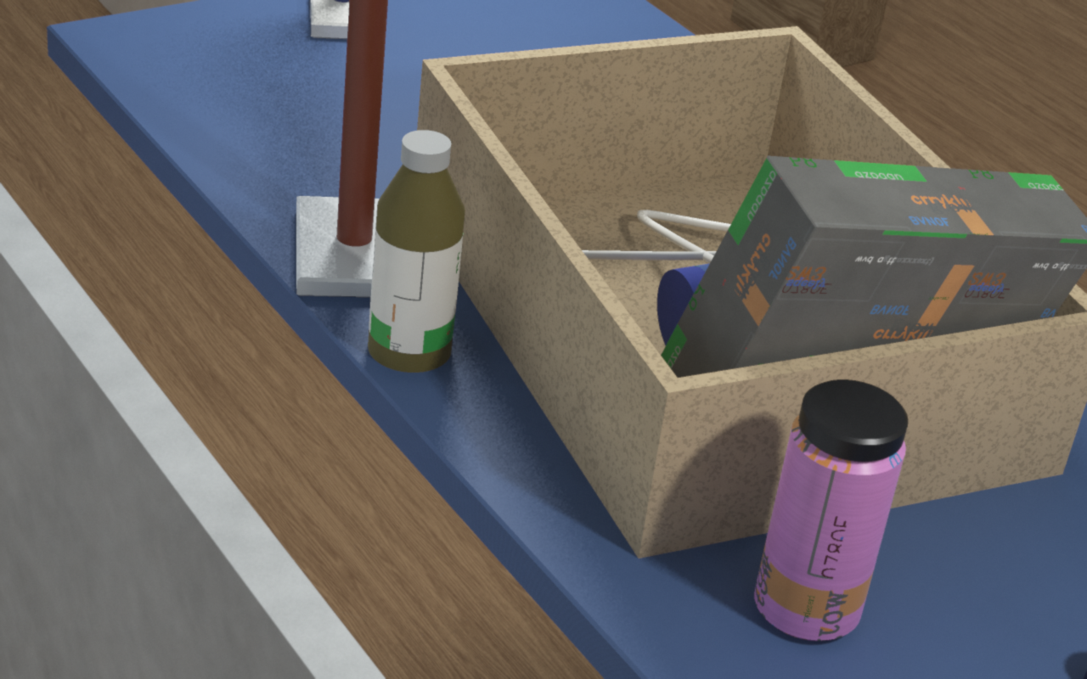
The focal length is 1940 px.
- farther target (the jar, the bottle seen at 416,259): bottle
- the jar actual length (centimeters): 15
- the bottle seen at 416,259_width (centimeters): 5
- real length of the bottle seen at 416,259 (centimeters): 16
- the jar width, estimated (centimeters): 6
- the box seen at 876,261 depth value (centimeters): 107
